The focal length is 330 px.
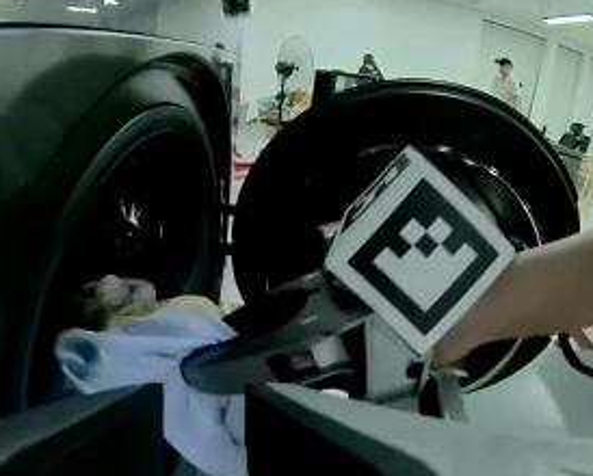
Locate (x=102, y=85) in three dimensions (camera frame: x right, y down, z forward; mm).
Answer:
(-80, -67, 114)

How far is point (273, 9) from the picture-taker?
4857mm

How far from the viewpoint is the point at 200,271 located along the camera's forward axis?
0.479 metres

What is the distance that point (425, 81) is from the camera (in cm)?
33.5

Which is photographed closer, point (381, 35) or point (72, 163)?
point (72, 163)

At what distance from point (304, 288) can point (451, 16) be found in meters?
7.040

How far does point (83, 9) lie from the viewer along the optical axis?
85mm

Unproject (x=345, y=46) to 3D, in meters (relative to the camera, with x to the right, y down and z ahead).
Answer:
(0.947, -3.211, 5.178)

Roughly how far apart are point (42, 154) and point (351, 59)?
604.7cm

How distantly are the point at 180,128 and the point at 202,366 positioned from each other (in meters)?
0.195

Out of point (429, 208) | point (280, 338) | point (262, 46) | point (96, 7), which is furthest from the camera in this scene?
point (262, 46)

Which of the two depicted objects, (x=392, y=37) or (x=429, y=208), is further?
(x=392, y=37)

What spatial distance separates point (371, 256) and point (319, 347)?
5.9cm

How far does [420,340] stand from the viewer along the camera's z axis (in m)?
0.147

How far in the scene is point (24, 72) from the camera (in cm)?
7.0

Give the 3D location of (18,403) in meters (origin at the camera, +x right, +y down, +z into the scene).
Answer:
(-0.115, 0.075, 0.099)

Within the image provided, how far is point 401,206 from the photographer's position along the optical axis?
0.146 m

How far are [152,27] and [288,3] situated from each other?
6091 millimetres

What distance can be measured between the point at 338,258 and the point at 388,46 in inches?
247.85

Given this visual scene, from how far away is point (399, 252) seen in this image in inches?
5.76

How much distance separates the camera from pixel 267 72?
16.587ft

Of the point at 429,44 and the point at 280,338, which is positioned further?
the point at 429,44

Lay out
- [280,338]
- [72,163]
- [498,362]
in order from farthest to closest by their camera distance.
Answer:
[498,362]
[280,338]
[72,163]
